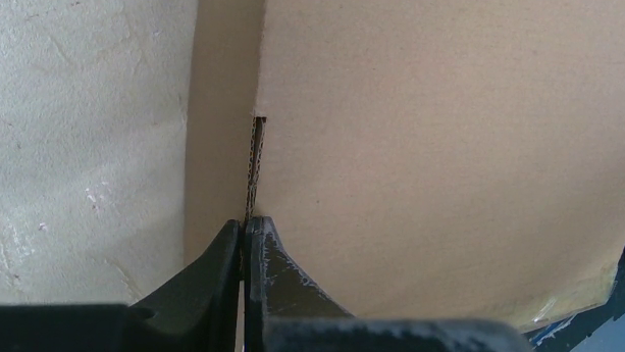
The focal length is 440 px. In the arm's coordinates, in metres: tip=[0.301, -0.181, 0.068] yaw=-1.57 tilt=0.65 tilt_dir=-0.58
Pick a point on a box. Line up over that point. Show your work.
Box: at (455, 81)
Going straight down, the gripper lands at: (204, 167)
Offset right in the image ≈ 0.079 m
Offset up in the image ≈ 0.045 m
Image right, in the arm's axes = (cos(yaw), sin(yaw)) = (cos(-1.57), sin(-1.57)) = (0.001, -1.000)
Image up, in the arm's axes = (-sin(yaw), cos(yaw)) = (1.000, 0.001)
Move = offset right × image right + offset up × image up = 0.079 × (0.001, -1.000) + 0.045 × (1.000, 0.001) = (0.045, -0.079) m
Target = tip + move = (0.301, -0.181) + (0.045, -0.079) = (0.346, -0.260) m
Distance to move = √(0.045² + (-0.079)²) = 0.091 m
Lined up to begin with (within 0.02 m)? 0.091 ≥ 0.02, so no
